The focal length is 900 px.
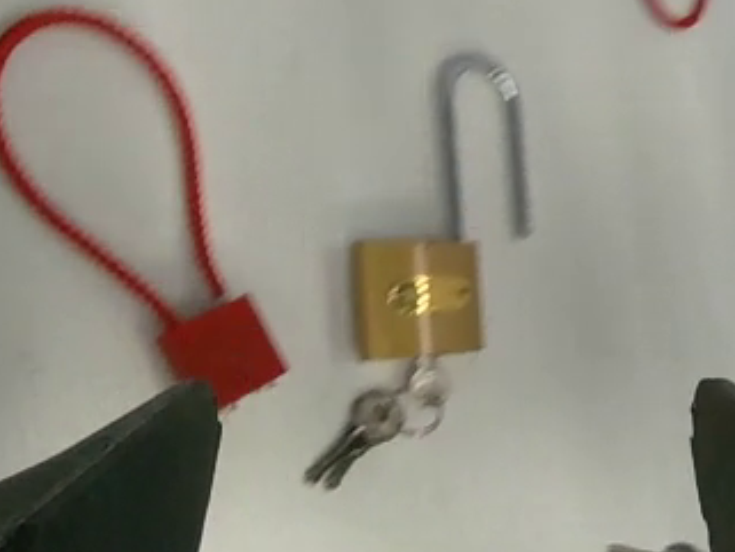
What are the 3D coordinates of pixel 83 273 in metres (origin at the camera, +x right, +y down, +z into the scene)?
(-0.089, -0.001, 0.295)

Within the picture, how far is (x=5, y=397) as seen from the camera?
28.1 cm

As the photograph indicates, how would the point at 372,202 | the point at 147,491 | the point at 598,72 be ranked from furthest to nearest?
the point at 598,72 → the point at 372,202 → the point at 147,491

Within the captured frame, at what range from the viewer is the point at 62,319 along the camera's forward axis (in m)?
0.29

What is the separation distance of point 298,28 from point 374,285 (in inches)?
3.99

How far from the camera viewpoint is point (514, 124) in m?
0.40

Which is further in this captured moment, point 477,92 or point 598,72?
point 598,72

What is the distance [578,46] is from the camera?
0.42m

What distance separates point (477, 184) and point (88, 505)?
0.30 metres

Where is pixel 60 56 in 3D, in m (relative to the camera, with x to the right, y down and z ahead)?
(-0.097, -0.070, 0.296)

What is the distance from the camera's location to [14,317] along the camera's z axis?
283 mm

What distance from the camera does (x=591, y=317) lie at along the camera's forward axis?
1.360 feet

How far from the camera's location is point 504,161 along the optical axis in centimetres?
39.2

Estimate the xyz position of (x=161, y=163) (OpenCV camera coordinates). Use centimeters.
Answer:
(-6.9, -3.8, 31.1)

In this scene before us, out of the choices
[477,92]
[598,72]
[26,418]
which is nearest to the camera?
[26,418]

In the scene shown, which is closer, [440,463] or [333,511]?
[333,511]

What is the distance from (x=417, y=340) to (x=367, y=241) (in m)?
0.04

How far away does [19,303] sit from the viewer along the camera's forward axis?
28.5 cm

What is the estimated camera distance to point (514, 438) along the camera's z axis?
38.5 cm

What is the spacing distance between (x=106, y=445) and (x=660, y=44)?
1.356 feet

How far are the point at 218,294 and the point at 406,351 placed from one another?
74 millimetres

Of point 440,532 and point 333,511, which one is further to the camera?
point 440,532

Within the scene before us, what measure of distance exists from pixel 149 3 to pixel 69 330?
11.4cm
